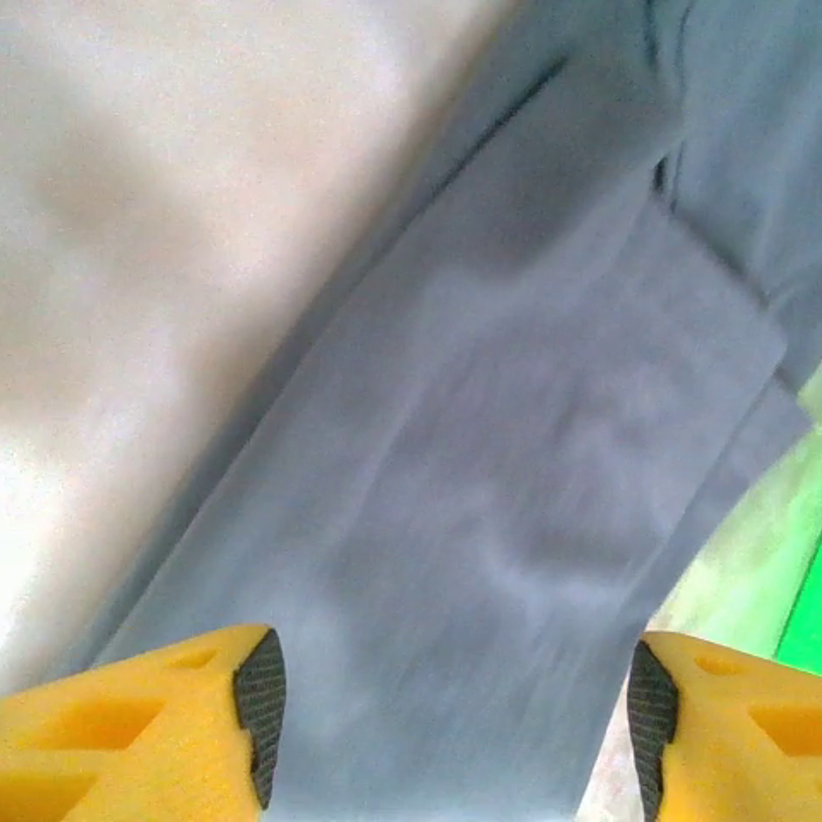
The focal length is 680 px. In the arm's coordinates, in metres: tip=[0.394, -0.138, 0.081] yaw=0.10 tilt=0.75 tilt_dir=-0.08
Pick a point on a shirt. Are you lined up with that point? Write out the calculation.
Shirt: at (514, 482)
Going straight down, the gripper lands at: (249, 467)
Error right in the picture ≈ 0.065 m
Error up in the picture ≈ -0.032 m
Picture right, in the arm's axes = (cos(yaw), sin(yaw)) = (cos(0.10), sin(0.10)) = (0.995, 0.100)
Picture up, in the arm's axes = (-sin(yaw), cos(yaw)) = (-0.100, 0.995)
Move = error right × picture right + error up × picture up = 0.065 × (0.995, 0.100) + (-0.032) × (-0.100, 0.995) = (0.068, -0.025) m
New position = tip + move = (0.394, -0.138) + (0.068, -0.025) = (0.462, -0.163) m
Distance to move = √(0.068² + (-0.025)²) = 0.072 m
Lined up (within 0.02 m)? 0.072 ≥ 0.02, so no
